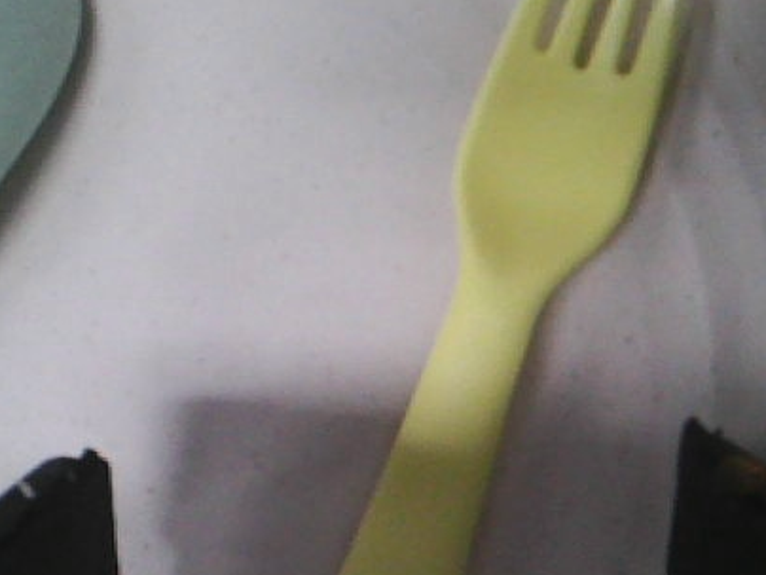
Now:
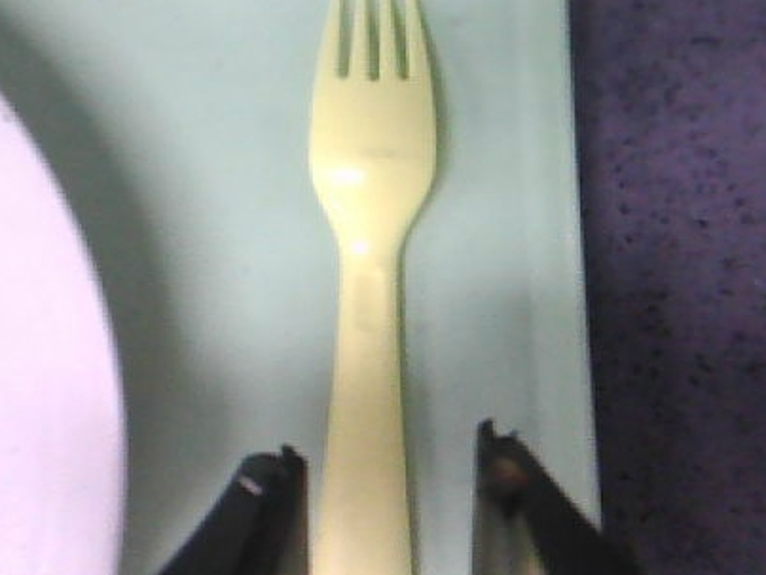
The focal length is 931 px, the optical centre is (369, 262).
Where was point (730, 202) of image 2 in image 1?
out of view
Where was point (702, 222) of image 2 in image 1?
out of view
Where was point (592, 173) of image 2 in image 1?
out of view
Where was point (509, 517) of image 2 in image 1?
on the gripper
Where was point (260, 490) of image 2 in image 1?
on the gripper
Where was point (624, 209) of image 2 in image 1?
out of view
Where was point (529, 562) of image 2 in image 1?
on the gripper
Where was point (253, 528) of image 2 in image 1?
on the gripper
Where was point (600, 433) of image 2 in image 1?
out of view
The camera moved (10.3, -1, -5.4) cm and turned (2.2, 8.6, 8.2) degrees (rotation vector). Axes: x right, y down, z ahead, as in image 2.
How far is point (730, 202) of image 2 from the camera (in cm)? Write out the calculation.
Match in image 1: out of view, so can't triangulate
Depth by eye ≈ 19.6 cm
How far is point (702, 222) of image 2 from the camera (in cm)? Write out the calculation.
Match in image 1: out of view, so can't triangulate
Depth by eye ≈ 19.6 cm
